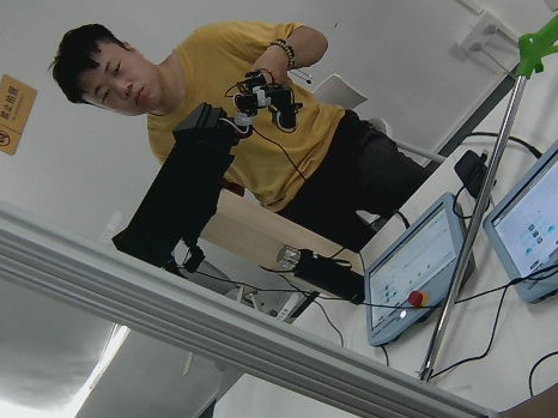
The spot at pixel [11, 276] is how far from the camera? approx. 0.504 m
How far does the camera sit from the spot at pixel [543, 158]? approx. 0.891 m
Could you check if the spot at pixel [320, 131] is closer to the camera than 0.8 m? Reply YES or NO. NO
Roughly how far is the spot at pixel [320, 131] from the spot at pixel [447, 195] in the actual scene? approx. 0.571 m
